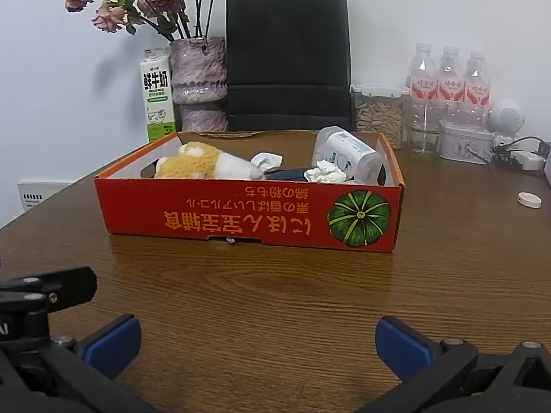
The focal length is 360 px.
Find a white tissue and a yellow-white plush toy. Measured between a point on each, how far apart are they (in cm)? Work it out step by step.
White tissue: at (327, 172), depth ≈ 35.8 cm
Yellow-white plush toy: at (198, 159), depth ≈ 42.2 cm
Difference across the image ≈ 14.4 cm
Depth difference = 42.2 − 35.8 = 6.4 cm
Total distance = √(difference across the image² + depth difference²) = √(14.4² + 6.4²) = 15.8 cm
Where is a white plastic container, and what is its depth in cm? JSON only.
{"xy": [467, 144], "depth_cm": 59.9}
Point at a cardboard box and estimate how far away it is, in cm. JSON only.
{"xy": [271, 212], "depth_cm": 34.6}
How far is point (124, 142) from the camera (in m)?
0.990
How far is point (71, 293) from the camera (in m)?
0.156
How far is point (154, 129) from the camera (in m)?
0.825
